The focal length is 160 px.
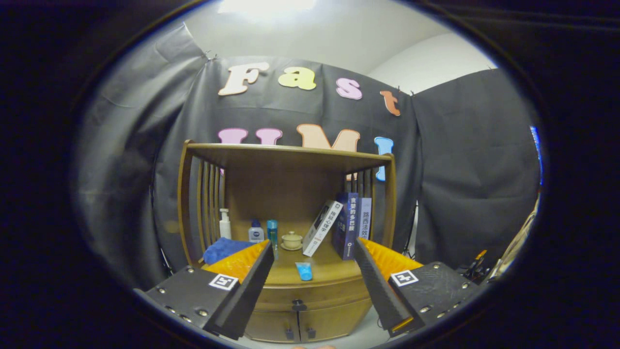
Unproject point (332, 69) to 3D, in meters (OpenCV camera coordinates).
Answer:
(0.128, -0.898, 0.836)

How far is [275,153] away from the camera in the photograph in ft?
1.254

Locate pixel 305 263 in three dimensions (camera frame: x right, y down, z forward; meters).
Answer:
(-0.024, 0.295, 0.431)

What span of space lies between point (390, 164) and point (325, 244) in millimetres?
466

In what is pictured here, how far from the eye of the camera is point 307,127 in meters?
0.737

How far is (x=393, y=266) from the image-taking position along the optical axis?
8.5 cm

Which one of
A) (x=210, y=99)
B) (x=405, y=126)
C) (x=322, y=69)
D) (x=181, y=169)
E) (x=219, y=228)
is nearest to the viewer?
(x=181, y=169)

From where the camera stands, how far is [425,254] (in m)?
0.875

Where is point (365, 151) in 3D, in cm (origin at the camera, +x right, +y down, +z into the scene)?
(29.1, -19.0, 84.0)

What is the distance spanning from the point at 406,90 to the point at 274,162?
160.6cm

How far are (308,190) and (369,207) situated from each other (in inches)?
12.07

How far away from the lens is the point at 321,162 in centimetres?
48.5

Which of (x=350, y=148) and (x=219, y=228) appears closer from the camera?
(x=219, y=228)

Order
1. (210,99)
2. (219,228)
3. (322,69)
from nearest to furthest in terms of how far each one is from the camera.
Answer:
(219,228), (210,99), (322,69)

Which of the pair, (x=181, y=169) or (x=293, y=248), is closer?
(x=181, y=169)

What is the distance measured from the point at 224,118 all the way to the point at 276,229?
647mm

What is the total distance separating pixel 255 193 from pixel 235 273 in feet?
1.935

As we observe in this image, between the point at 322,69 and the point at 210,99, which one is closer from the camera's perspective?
the point at 210,99

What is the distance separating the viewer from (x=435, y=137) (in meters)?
0.902

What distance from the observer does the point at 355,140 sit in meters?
0.811

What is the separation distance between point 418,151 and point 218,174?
1286 mm

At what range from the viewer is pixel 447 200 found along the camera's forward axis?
0.762m

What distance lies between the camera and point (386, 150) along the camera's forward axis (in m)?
0.900
